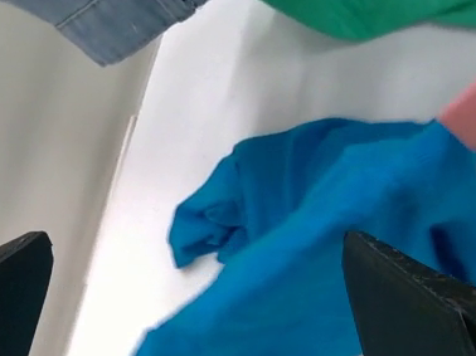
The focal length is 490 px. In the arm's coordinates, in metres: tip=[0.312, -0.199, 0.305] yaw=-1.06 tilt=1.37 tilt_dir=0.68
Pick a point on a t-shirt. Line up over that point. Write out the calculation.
T-shirt: at (309, 261)
Going straight down, the gripper lands at: (466, 337)
Gap right in the picture ≈ 0.019 m, after correcting for the viewing angle (in raw pixels, the point is left of the landing spot)
Gap up in the picture ≈ -0.001 m
Picture right, in the arm's axes = (cos(yaw), sin(yaw)) = (cos(-1.06), sin(-1.06)) = (0.489, -0.872)
Picture up, in the arm's axes = (-sin(yaw), cos(yaw)) = (0.872, 0.489)
Move = gap right × picture right + gap up × picture up = 0.019 × (0.489, -0.872) + (-0.001) × (0.872, 0.489) = (0.008, -0.017) m
New position = tip + move = (0.312, -0.199) + (0.008, -0.017) = (0.320, -0.216) m
Length of the move = √(0.008² + (-0.017)²) = 0.019 m
Already lined up (within 0.02 m)? 0.019 < 0.02, so yes
